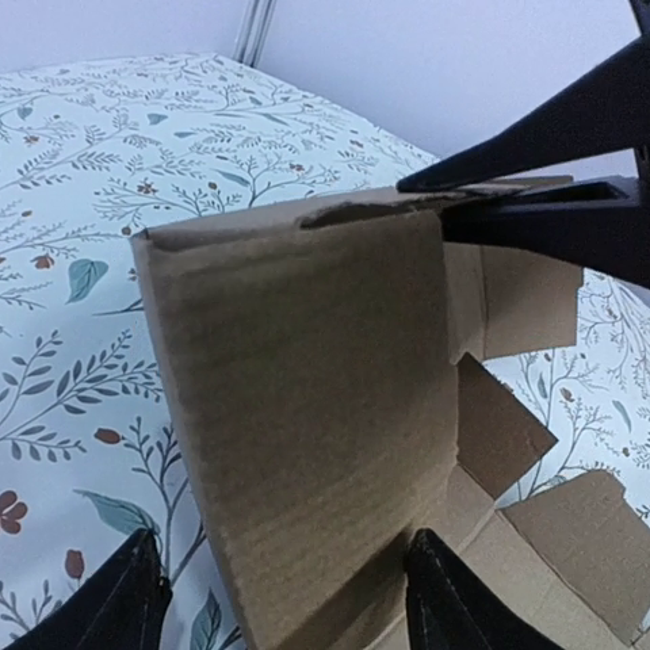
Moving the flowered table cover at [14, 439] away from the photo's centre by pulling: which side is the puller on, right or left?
Left.
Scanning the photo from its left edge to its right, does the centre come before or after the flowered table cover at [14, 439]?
After.
